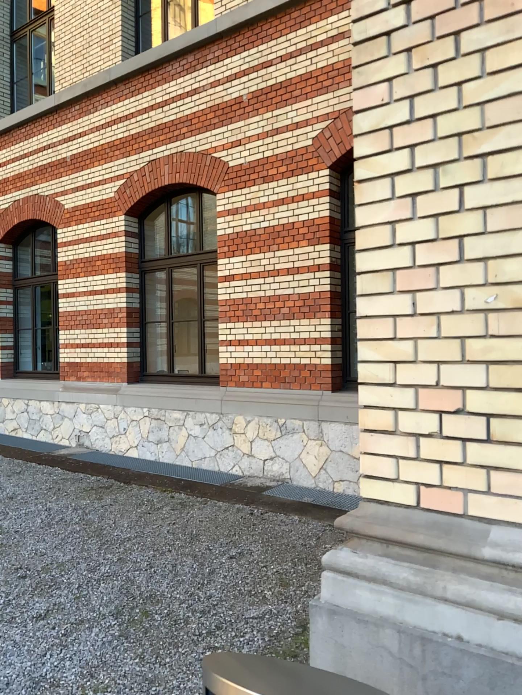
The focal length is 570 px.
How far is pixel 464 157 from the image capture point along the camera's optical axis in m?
1.56

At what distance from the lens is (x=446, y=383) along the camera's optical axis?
1602 mm

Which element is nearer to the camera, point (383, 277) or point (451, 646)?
point (451, 646)

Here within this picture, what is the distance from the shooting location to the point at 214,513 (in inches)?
196

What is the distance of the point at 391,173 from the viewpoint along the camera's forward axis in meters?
1.69

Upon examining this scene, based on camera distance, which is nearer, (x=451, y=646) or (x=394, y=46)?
(x=451, y=646)

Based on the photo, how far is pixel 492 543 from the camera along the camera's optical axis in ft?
4.83

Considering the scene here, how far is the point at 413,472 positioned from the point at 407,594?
1.09 ft

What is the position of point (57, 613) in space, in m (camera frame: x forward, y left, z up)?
(3.31, 1.18, -1.59)

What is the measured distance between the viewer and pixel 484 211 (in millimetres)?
1527

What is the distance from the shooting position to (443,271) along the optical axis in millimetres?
1603

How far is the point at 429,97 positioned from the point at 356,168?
11.3 inches

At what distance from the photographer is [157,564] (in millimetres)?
3961

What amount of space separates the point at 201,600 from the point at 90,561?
3.40ft

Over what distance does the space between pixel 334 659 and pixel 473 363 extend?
3.12 ft

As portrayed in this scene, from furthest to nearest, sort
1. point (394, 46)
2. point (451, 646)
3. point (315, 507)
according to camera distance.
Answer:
point (315, 507) → point (394, 46) → point (451, 646)

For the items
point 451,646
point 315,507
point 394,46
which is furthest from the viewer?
point 315,507

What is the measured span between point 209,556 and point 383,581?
8.91 feet

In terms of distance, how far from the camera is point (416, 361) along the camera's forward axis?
1661 millimetres

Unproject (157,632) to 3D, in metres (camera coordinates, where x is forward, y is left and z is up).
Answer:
(3.07, 0.55, -1.58)

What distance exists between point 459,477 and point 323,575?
52 cm

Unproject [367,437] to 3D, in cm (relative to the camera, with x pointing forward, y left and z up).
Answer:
(177, -33, -30)
